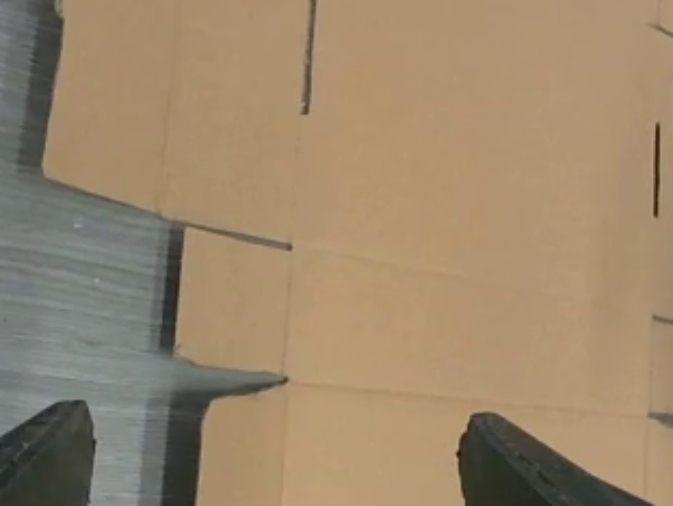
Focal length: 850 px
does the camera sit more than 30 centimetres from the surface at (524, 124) Yep
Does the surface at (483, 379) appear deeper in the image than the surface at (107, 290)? Yep
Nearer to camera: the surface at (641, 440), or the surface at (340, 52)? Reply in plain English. Weighing the surface at (641, 440) against the surface at (340, 52) for camera distance, the nearer is the surface at (340, 52).
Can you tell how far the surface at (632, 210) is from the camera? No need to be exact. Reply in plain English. The camera is separated from the surface at (632, 210) by 52 centimetres.
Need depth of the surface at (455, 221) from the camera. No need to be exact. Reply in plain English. The camera sees the surface at (455, 221) at a depth of 44 centimetres.
